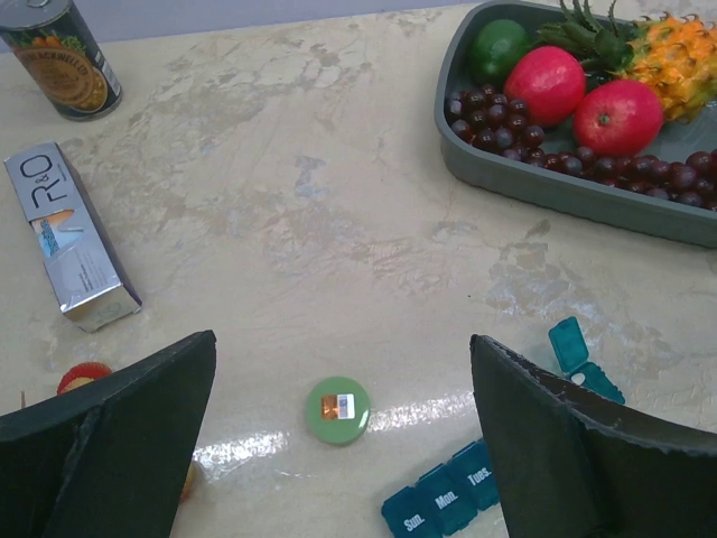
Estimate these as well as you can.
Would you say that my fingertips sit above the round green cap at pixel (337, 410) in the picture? Yep.
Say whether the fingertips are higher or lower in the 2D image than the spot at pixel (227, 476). In the 2D image, the fingertips appear higher than the spot at pixel (227, 476).
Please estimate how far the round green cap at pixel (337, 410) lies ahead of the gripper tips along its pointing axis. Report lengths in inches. The round green cap at pixel (337, 410) is 2.3 in ahead.
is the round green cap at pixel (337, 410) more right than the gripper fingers nope
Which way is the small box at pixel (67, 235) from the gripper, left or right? Left, as far as I can tell.
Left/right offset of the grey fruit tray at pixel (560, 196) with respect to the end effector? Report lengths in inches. Close to 7.5 in right.
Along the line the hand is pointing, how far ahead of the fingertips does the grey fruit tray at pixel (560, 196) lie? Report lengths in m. About 0.240 m, forward only.
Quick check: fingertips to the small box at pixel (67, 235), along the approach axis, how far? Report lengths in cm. Roughly 18.7 cm.
